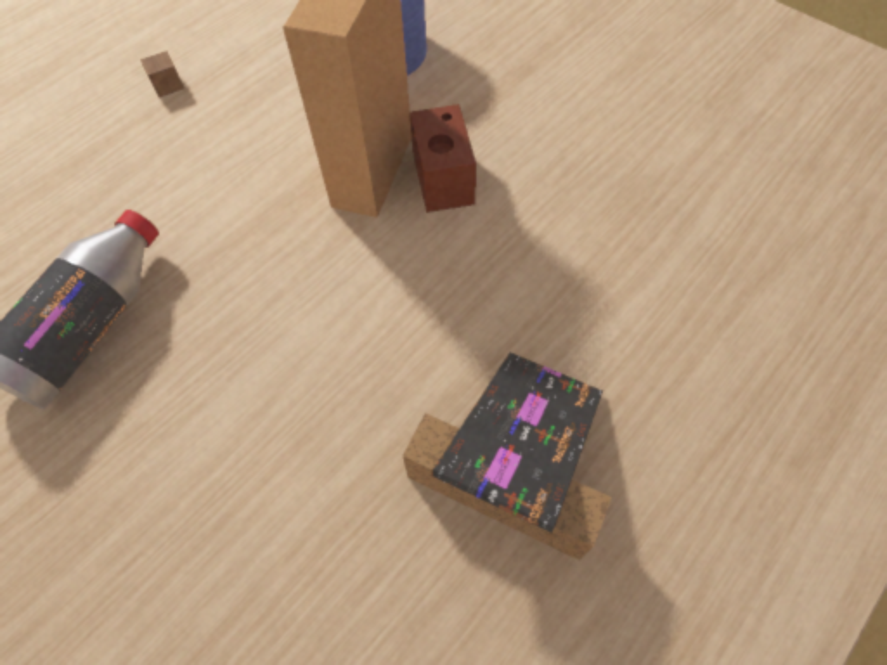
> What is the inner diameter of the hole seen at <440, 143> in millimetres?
21 mm
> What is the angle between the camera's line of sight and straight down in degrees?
29°
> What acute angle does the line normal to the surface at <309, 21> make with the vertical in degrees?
2°
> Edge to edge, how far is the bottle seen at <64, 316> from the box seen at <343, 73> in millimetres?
135 mm
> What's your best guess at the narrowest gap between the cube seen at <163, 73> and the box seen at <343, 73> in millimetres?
191 mm
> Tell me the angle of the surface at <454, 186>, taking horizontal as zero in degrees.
90°
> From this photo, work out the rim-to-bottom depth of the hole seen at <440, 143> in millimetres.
9 mm
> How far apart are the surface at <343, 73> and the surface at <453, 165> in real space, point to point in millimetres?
118 mm
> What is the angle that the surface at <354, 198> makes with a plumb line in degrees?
0°
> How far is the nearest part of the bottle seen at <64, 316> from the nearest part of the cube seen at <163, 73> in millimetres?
170 mm
